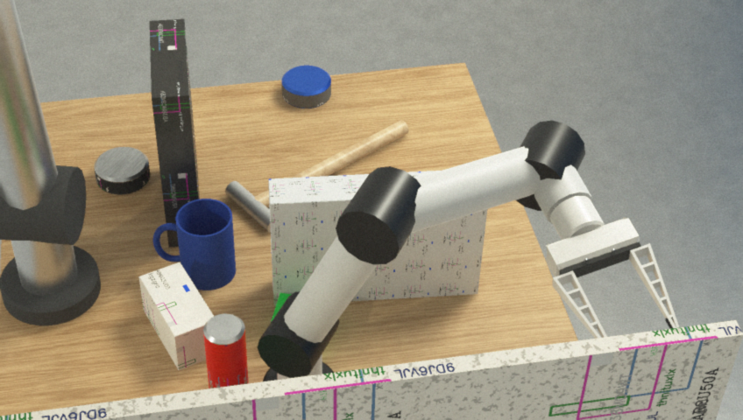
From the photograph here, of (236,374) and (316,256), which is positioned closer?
(236,374)

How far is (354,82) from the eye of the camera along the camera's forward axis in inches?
88.77

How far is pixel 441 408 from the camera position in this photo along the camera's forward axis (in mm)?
1295

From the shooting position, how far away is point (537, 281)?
6.258ft

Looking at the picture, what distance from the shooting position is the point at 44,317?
1.80 meters

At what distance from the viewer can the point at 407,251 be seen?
5.938ft

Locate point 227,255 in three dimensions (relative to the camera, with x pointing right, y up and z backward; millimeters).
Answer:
(-207, -66, -1852)

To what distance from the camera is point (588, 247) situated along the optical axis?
1.47m

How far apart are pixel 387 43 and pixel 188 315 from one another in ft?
6.20

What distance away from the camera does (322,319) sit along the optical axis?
5.128ft

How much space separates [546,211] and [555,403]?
0.28 meters

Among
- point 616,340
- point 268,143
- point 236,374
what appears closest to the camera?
point 616,340

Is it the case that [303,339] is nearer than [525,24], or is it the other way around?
[303,339]

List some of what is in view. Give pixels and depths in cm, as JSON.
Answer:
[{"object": "can", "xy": [122, 171], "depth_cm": 201.4}, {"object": "hammer", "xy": [322, 168], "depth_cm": 204.8}]

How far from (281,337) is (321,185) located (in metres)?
0.25

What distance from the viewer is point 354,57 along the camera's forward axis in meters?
3.46

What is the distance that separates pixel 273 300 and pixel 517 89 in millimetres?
1662

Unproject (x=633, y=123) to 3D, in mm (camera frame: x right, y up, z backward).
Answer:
(668, 220, -3279)
